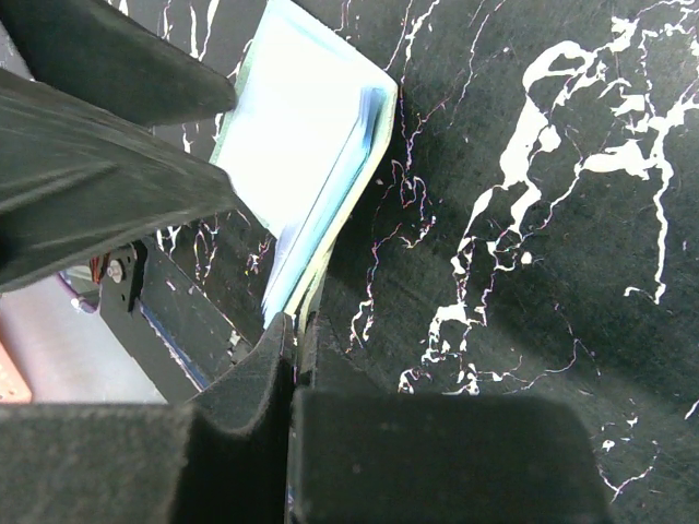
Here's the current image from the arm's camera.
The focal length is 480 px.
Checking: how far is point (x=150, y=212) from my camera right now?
In this image, the depth of point (x=150, y=212) is roughly 0.141 m.
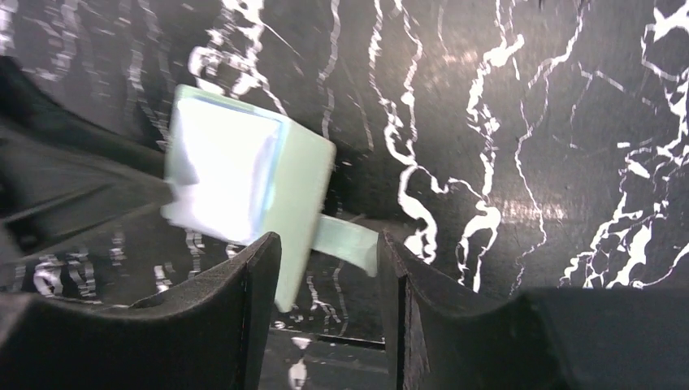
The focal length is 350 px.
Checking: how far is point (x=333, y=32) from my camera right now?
In this image, the depth of point (x=333, y=32) is roughly 0.224 m.
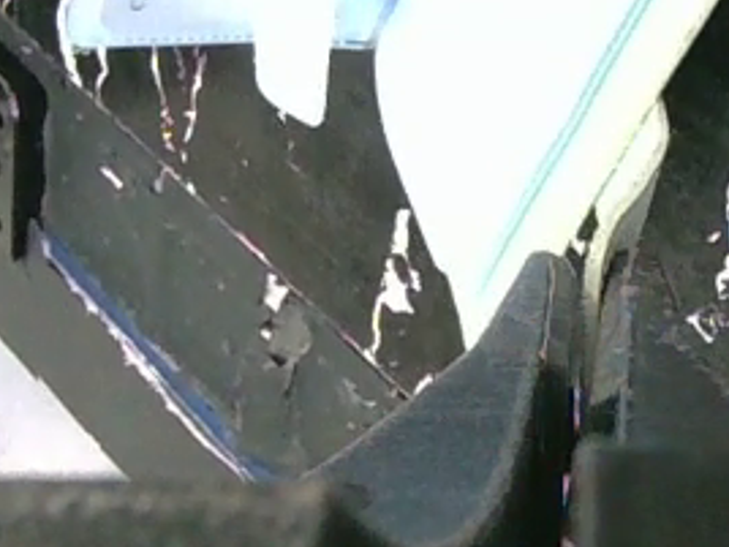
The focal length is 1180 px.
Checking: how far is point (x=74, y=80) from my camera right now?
In this image, the depth of point (x=74, y=80) is roughly 0.365 m.
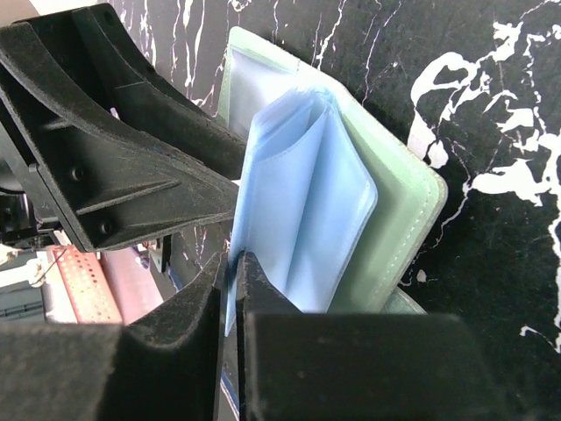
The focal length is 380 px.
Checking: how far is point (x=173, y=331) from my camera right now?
In this image, the depth of point (x=173, y=331) is roughly 0.068 m.
